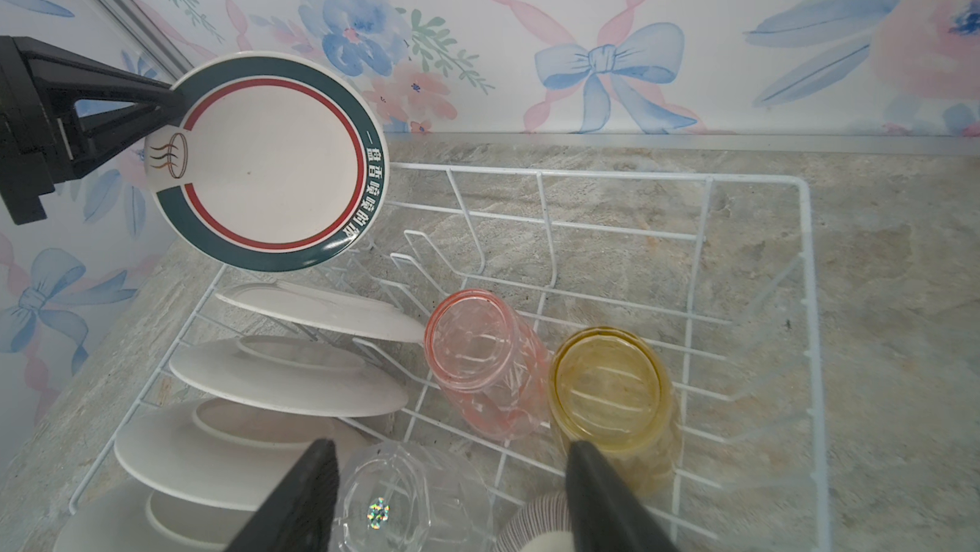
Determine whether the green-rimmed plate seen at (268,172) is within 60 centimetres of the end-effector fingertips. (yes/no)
Yes

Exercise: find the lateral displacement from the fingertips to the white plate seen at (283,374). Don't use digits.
Eleven centimetres to the left

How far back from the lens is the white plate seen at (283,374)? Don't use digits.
Twenty-seven centimetres

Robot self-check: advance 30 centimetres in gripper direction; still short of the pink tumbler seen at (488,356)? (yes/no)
No

